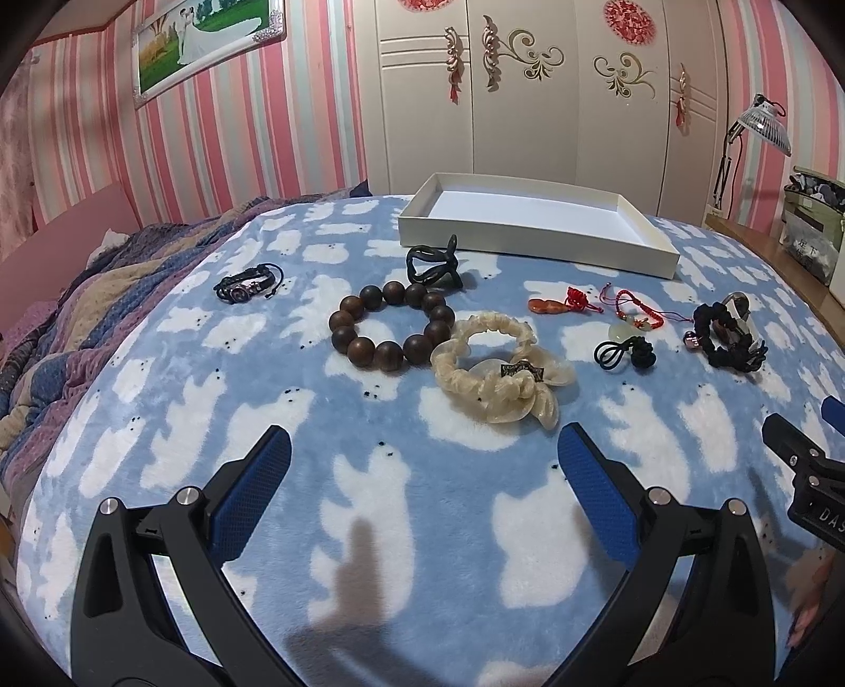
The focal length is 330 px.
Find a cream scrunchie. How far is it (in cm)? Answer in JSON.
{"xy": [500, 399], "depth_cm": 17.0}
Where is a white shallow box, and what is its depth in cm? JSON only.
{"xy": [512, 215], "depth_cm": 43.7}
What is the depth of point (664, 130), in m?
0.83
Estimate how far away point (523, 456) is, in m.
0.16
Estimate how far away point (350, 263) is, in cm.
33.8
